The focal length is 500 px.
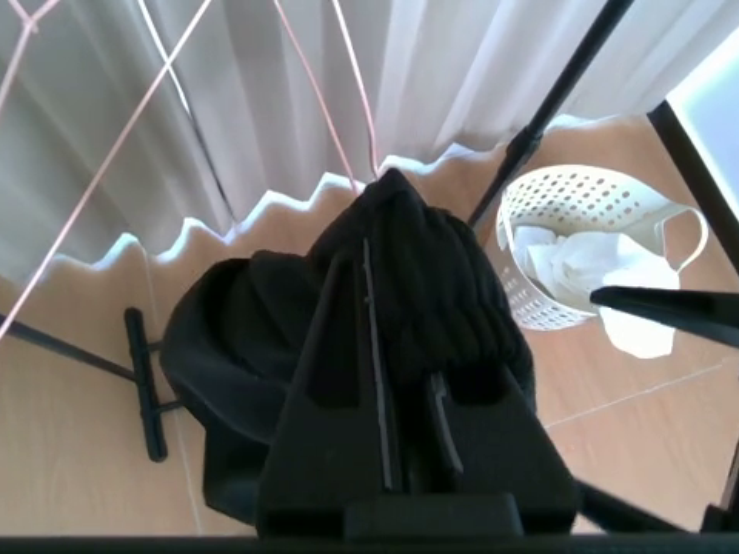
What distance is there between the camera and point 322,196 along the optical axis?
1.524 metres

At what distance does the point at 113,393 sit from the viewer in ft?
4.191

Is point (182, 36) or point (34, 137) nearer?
point (182, 36)

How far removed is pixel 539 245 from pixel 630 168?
48.5 centimetres

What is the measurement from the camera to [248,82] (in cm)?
100.7

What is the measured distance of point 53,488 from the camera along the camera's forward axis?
1.189m

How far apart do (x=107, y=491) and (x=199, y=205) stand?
2.445 feet

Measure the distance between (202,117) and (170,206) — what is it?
0.407 metres

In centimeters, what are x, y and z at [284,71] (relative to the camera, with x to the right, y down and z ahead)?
(-16.5, -39.7, 96.1)

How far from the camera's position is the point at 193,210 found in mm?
1331

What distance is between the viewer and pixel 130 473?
48.00 inches

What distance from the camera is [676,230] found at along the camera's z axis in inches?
50.56

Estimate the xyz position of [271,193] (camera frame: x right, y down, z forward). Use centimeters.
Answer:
(-28.5, -24.6, 145.8)

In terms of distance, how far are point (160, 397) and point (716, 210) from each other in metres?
1.708

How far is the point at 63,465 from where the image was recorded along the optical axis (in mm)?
1209

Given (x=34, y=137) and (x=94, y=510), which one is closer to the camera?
(x=34, y=137)

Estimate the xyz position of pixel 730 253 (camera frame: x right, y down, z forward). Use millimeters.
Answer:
(1101, -73, 1569)

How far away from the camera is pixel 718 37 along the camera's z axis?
1390 millimetres

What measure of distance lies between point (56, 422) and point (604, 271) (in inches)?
54.24

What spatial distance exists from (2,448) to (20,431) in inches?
2.15

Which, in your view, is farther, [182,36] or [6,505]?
[6,505]

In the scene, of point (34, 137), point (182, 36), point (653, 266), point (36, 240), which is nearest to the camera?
point (182, 36)

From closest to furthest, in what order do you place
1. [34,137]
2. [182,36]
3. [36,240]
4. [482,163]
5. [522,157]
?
1. [522,157]
2. [182,36]
3. [34,137]
4. [36,240]
5. [482,163]
